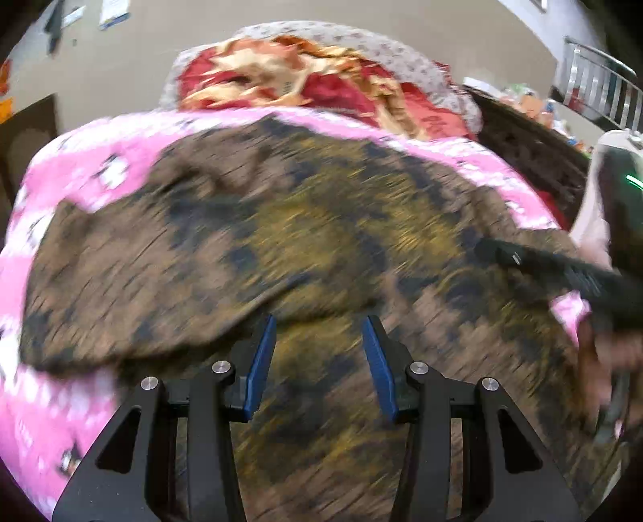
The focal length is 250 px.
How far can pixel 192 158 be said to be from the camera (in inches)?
8.10

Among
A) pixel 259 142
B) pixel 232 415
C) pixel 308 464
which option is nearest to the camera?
pixel 232 415

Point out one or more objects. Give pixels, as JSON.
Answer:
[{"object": "pink penguin-print bedsheet", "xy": [80, 177]}]

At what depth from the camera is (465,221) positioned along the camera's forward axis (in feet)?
0.83

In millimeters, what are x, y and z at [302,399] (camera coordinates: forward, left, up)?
(127, 9, -79)

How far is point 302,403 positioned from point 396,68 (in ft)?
3.55

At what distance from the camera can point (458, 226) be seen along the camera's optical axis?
0.25m

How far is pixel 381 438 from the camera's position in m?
0.11

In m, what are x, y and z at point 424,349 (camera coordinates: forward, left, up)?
(0.154, -0.074, -0.060)

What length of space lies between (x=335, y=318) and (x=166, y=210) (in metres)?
0.17

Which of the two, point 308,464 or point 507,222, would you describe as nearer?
point 308,464

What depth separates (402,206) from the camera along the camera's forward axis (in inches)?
9.64

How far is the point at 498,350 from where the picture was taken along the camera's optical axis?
159 millimetres

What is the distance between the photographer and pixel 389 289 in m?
0.19

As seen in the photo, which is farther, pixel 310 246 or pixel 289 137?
pixel 289 137

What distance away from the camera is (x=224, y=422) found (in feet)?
0.18

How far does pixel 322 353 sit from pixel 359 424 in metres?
0.05

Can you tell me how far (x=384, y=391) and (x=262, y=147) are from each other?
253mm
